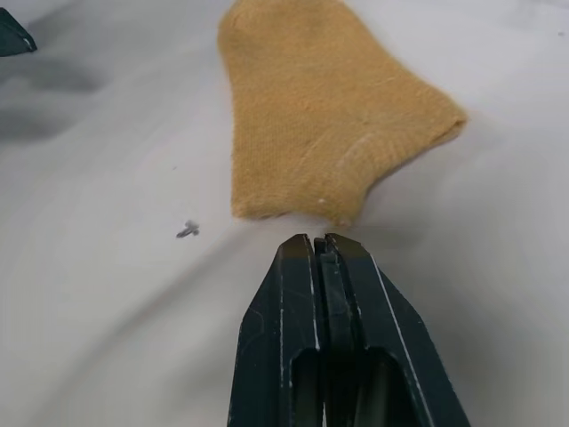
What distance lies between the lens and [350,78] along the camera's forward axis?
13.7 centimetres

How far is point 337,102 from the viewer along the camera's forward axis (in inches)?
5.09

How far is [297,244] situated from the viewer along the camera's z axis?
8.3 centimetres

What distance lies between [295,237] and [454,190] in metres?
0.06

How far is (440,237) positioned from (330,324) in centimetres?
6.5

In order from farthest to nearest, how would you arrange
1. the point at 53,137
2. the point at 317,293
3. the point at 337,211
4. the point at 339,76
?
the point at 53,137, the point at 339,76, the point at 337,211, the point at 317,293

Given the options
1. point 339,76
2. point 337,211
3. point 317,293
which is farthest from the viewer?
point 339,76

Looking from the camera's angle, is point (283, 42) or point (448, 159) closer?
point (448, 159)

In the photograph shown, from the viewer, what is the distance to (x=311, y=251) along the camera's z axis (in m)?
0.08

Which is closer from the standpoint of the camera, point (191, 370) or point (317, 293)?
point (317, 293)

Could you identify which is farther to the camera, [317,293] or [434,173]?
[434,173]

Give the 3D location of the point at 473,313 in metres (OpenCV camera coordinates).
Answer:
(0.055, 0.028, 0.097)

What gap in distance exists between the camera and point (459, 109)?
13.2 cm

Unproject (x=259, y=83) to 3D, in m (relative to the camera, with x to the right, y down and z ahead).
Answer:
(-0.009, -0.055, 0.148)

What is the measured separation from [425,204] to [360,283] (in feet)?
0.20

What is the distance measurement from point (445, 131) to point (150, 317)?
0.400 ft

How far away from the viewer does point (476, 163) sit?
0.397 ft

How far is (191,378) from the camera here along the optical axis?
0.327 feet

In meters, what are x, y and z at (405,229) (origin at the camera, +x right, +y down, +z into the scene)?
(0.040, 0.005, 0.111)

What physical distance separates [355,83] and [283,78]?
0.097ft

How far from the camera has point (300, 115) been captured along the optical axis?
12.9 centimetres

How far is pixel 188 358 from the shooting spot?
0.10 meters
